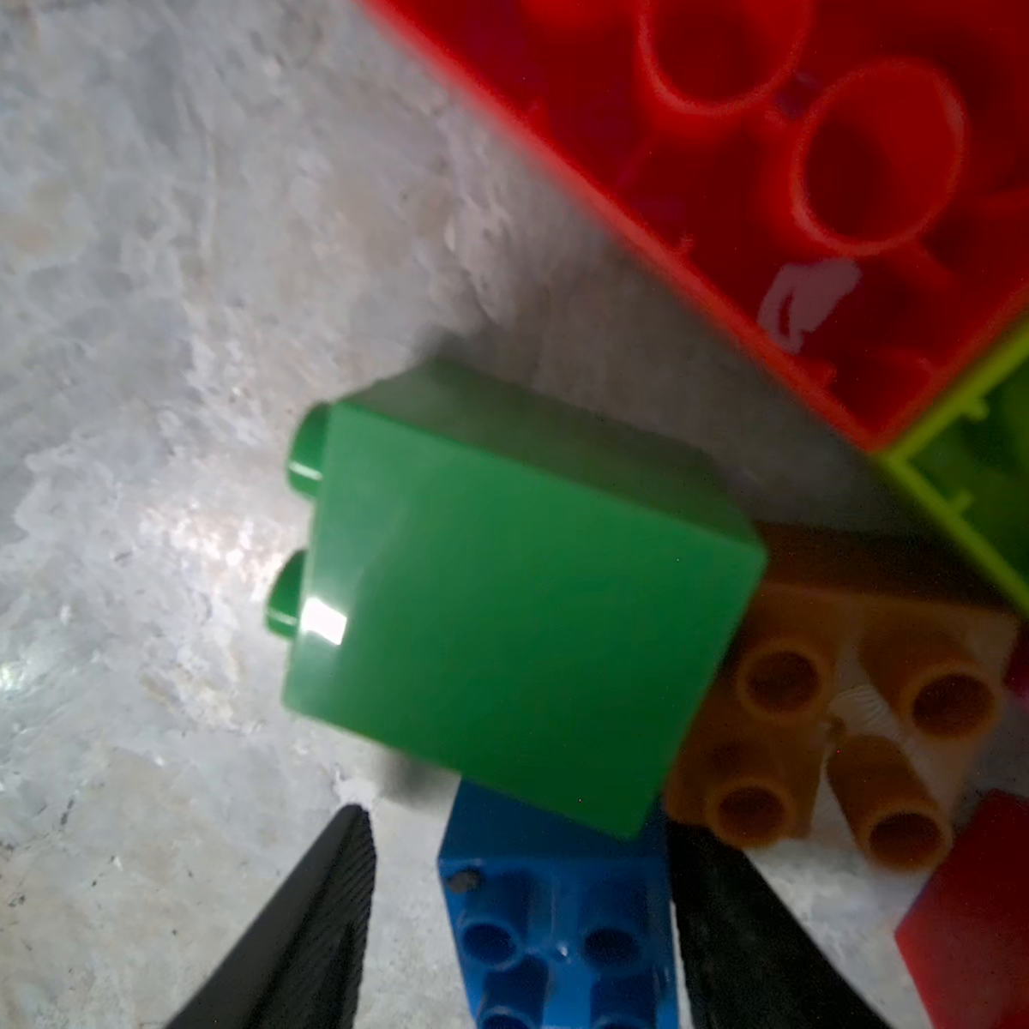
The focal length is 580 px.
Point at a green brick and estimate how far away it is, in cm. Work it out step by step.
Pixel: (518, 606)
Edge pixels: (313, 512), (717, 666)
Apparent size = √((717 − 313)² + (666 − 512)²) = 432 px
True size ≈ 3.8 cm
Distance from the camera = focal length × true size / apparent size = 580 × 3.8 / 432 = 5.1 cm
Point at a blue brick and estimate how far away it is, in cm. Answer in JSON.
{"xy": [551, 925], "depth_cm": 7.8}
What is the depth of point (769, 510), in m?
0.077
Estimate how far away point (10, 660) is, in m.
0.105
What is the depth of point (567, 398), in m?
0.077
